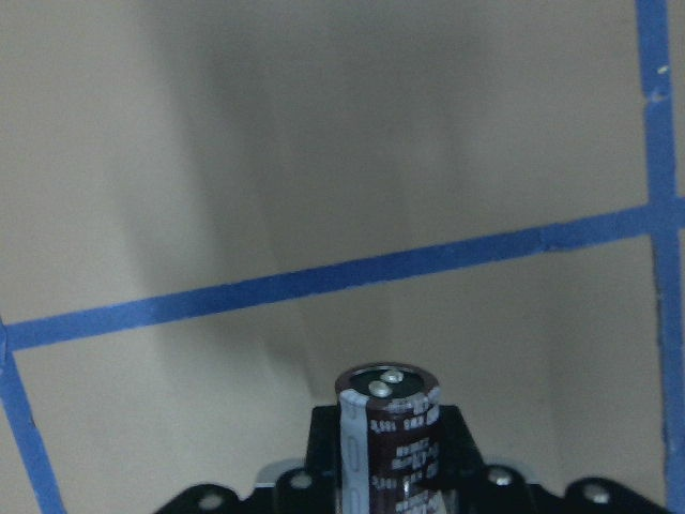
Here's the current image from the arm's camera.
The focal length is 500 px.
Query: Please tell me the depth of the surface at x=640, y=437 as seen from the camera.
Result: 7.6 inches.
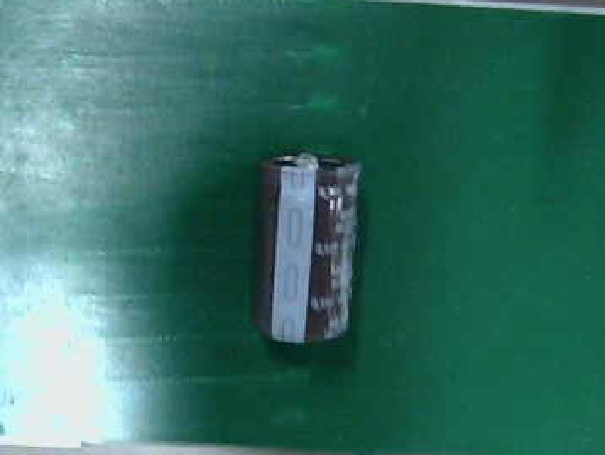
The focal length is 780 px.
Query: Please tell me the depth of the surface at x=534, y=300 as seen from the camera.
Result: 10.3 inches.
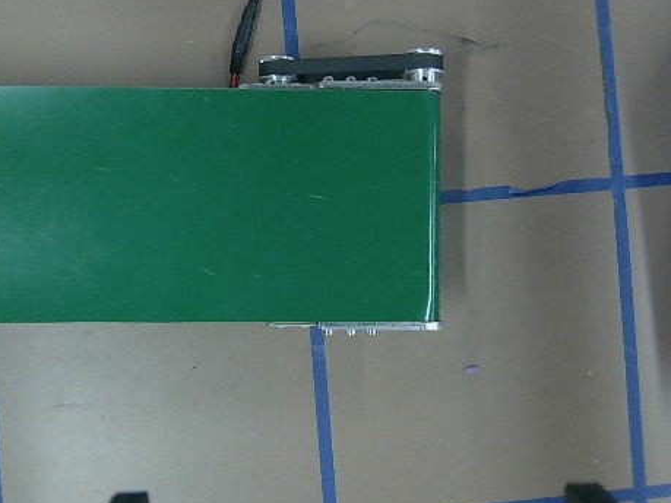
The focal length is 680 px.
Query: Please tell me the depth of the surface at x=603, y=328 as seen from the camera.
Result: 20.8 inches.
